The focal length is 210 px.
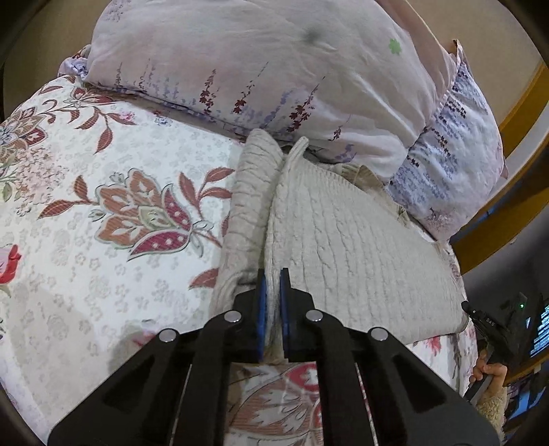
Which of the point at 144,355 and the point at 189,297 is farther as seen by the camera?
the point at 189,297

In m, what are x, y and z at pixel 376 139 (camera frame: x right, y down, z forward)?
(0.145, -0.120, 0.255)

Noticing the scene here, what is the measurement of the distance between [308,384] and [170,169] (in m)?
0.201

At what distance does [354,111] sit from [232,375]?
11.16 inches

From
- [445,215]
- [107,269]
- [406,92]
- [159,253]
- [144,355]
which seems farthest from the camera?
[445,215]

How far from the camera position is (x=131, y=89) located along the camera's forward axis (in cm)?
17.3

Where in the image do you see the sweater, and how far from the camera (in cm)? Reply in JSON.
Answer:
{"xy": [343, 247], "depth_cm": 18.8}

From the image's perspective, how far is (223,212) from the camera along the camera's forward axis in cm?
17.0

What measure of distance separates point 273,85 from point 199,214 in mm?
150

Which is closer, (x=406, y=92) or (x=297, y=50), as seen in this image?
(x=297, y=50)

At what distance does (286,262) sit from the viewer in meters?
0.150

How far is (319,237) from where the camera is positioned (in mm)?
182

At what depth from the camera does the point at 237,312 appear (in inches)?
3.17

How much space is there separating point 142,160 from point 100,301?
12.1 cm

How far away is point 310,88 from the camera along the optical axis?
19.0cm

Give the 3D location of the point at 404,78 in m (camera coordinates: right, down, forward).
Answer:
(0.172, -0.192, 0.188)

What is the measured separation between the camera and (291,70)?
0.566 feet

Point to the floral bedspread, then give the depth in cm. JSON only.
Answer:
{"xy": [102, 223], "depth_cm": 10.7}

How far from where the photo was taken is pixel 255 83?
0.181 meters

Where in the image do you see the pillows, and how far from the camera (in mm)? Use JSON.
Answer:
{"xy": [274, 69], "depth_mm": 170}
